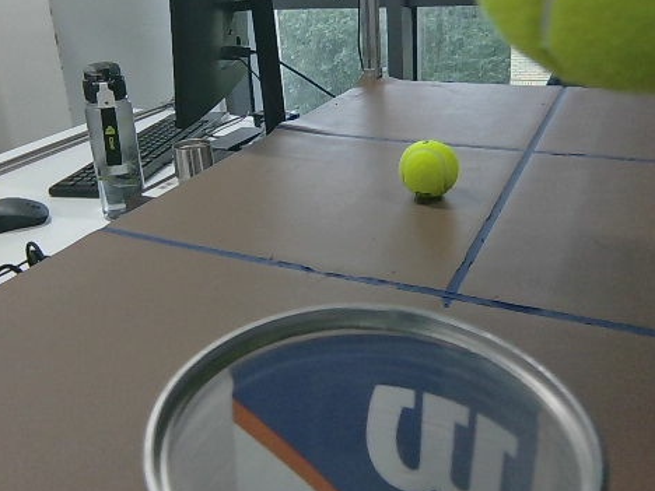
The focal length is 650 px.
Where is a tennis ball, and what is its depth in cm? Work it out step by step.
Pixel: (428, 165)
Endpoints: (399, 169), (458, 169)
Span in the image = 458 - 399 = 59 px
Actual span ≈ 6.6 cm
Depth = focal length · actual span / span in the image = 650 · 6.6 / 59 = 72.7 cm
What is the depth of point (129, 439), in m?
0.411
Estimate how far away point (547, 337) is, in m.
0.487
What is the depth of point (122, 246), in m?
0.682
